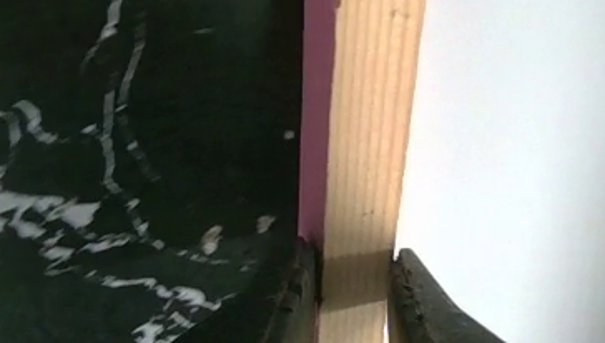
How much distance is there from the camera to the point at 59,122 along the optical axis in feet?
0.437

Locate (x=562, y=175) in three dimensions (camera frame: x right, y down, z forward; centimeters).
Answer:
(6.4, 0.1, 17.1)

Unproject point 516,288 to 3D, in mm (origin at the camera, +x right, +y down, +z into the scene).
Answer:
(57, 31, 189)

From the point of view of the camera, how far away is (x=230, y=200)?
0.152 metres

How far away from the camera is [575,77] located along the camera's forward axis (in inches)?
6.16

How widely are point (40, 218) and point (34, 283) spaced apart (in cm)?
1.7

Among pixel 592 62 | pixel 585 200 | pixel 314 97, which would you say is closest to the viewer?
pixel 314 97

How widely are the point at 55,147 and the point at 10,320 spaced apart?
44 mm

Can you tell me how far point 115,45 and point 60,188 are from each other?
0.032m

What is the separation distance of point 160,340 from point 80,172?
0.050m

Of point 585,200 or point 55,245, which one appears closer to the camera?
point 55,245

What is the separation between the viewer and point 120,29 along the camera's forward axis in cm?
12.6

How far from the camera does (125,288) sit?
0.520 ft

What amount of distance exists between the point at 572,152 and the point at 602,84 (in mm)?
18

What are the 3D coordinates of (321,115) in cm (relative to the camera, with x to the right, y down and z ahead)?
(0.4, -1.0, 13.0)

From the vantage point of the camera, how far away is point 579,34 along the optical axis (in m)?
0.151

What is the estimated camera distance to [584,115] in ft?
0.534

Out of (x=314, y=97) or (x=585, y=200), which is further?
(x=585, y=200)

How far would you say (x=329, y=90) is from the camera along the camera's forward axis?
4.84 inches

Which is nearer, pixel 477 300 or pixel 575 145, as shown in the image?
pixel 575 145

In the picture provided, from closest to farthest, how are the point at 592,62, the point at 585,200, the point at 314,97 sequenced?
the point at 314,97
the point at 592,62
the point at 585,200

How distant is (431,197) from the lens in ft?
0.540

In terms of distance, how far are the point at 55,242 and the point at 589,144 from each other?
121mm
